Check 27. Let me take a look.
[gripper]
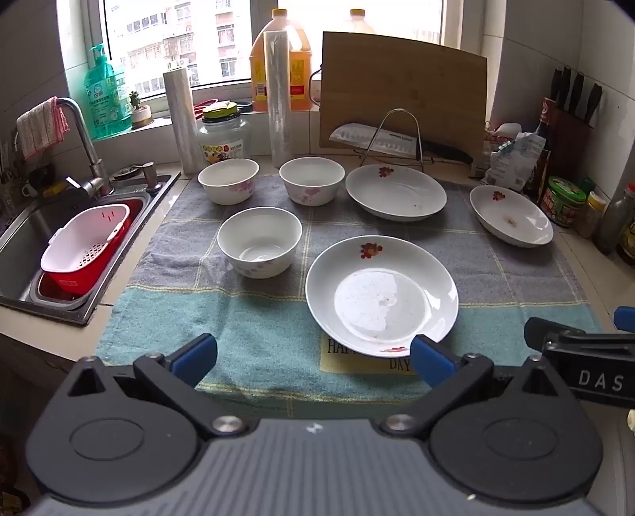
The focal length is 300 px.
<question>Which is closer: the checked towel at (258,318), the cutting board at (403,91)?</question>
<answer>the checked towel</answer>
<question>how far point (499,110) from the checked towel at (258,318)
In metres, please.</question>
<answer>0.701 m</answer>
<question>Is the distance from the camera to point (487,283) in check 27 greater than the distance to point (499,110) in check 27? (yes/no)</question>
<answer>no</answer>
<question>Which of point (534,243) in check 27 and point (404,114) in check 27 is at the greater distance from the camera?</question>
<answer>point (404,114) in check 27</answer>
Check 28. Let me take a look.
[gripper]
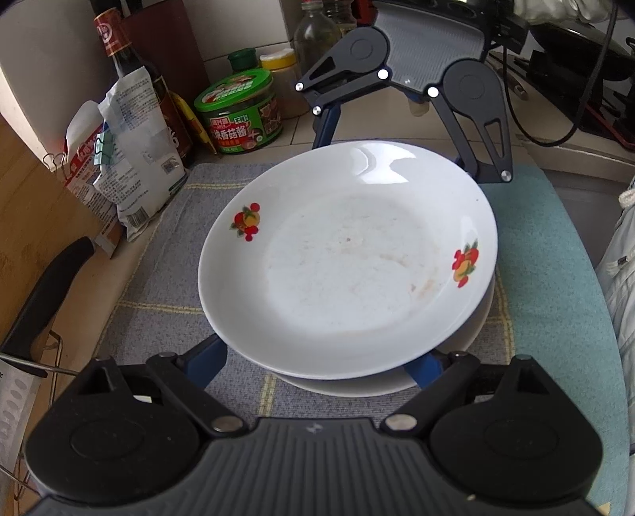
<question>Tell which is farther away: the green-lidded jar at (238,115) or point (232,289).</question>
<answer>the green-lidded jar at (238,115)</answer>
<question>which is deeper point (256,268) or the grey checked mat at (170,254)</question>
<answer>the grey checked mat at (170,254)</answer>
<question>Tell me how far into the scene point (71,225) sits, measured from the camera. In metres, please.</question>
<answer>0.199 m</answer>
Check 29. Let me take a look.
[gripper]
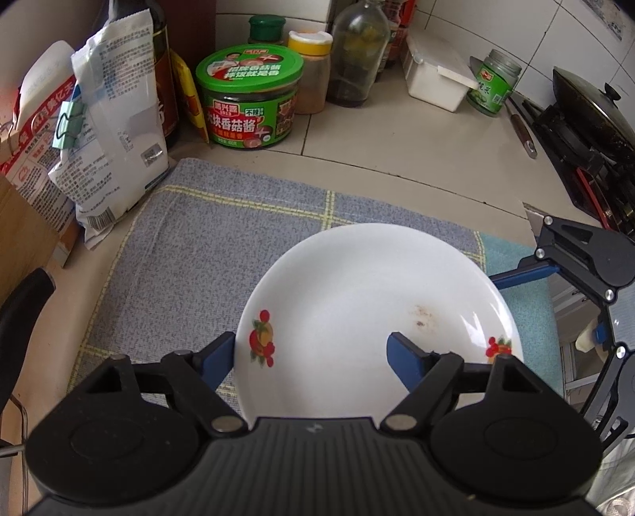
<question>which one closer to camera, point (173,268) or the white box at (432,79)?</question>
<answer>point (173,268)</answer>
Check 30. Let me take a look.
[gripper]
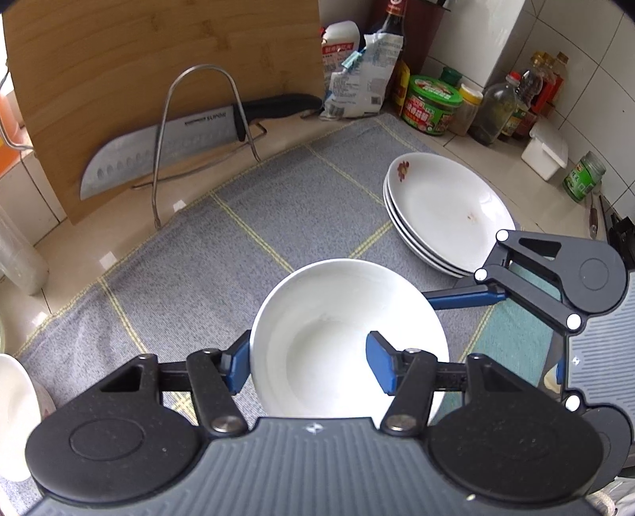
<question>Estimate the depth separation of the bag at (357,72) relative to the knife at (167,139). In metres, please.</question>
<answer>0.140 m</answer>
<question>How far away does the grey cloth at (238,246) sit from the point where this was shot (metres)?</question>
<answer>0.286 m</answer>
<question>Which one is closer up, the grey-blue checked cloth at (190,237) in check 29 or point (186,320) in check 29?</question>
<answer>point (186,320) in check 29</answer>
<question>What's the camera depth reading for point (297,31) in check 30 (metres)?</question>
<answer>0.279 m</answer>
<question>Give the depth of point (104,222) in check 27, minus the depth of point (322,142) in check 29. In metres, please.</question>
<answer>0.229 m</answer>
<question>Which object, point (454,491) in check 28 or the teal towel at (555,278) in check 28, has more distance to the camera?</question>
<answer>the teal towel at (555,278) in check 28</answer>
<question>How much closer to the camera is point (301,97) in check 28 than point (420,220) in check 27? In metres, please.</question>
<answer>0.110 m</answer>
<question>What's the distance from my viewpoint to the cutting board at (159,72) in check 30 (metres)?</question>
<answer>0.198 m</answer>
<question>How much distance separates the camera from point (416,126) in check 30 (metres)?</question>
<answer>0.460 m</answer>
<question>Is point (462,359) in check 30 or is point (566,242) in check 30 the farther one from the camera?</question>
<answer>point (462,359) in check 30</answer>
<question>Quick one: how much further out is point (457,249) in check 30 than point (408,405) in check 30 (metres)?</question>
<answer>0.248 m</answer>
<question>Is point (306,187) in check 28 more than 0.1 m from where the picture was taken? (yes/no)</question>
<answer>yes</answer>
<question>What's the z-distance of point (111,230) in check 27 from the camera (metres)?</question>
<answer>0.531 m</answer>
